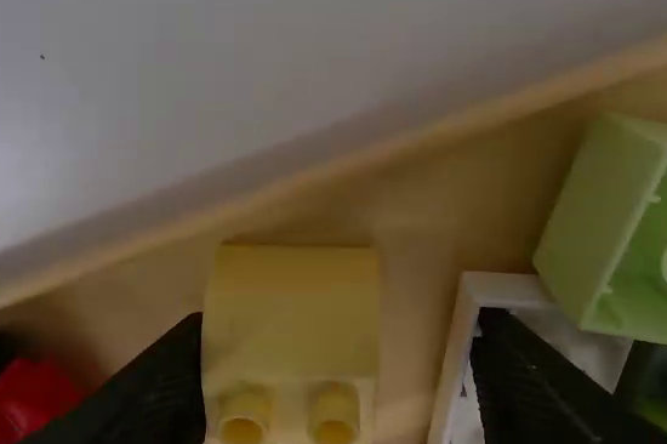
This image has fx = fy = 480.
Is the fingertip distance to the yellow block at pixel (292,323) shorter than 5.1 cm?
yes
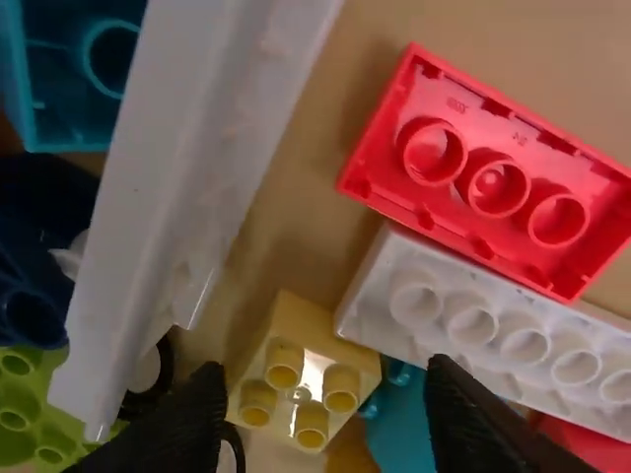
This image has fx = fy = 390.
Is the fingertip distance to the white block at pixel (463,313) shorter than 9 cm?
yes
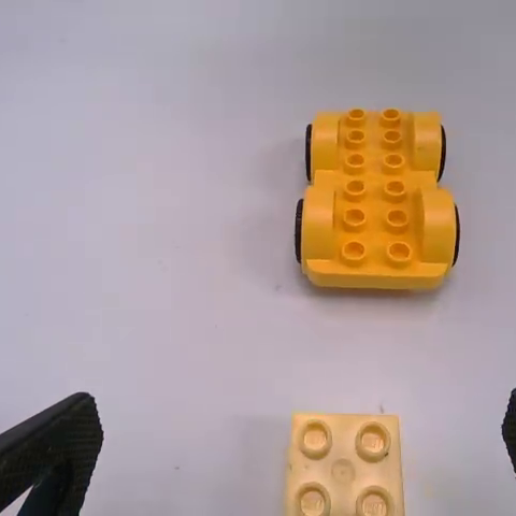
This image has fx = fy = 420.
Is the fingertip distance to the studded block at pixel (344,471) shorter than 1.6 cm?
no
